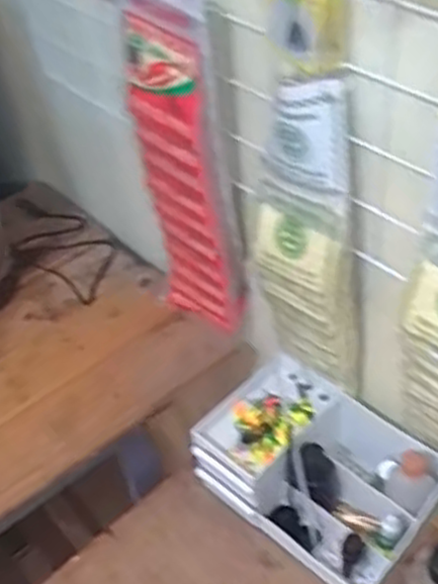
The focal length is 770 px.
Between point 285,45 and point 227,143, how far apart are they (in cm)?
15.6

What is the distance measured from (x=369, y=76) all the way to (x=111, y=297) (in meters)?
0.487

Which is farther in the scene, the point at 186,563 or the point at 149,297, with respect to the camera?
the point at 149,297

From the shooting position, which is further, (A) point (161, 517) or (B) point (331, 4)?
(A) point (161, 517)

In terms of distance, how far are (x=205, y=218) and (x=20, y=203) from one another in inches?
15.94

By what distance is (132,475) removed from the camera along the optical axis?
0.923 meters

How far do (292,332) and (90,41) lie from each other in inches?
18.11

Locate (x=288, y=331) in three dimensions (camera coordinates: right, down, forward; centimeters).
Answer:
(7.0, 4.0, 76.4)

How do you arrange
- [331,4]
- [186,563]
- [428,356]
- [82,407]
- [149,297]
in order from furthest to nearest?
[149,297]
[82,407]
[186,563]
[428,356]
[331,4]

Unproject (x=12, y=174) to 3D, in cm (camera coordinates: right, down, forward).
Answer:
(-29.5, -16.8, 111.7)

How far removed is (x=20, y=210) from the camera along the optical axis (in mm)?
1070

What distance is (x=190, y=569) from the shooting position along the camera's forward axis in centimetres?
77.4

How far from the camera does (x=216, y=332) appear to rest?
89.2 centimetres

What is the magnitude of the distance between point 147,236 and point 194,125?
1.511ft

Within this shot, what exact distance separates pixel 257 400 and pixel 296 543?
0.504 feet

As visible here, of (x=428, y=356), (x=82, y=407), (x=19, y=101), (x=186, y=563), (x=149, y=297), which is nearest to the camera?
(x=428, y=356)

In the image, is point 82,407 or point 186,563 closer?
point 186,563

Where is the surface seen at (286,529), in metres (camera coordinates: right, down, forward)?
(0.070, 0.247, 0.781)

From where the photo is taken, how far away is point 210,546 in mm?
785

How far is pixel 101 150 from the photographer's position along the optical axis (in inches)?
42.45

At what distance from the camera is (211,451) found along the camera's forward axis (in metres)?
0.783

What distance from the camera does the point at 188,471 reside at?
0.838m

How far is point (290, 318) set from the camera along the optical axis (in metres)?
0.742
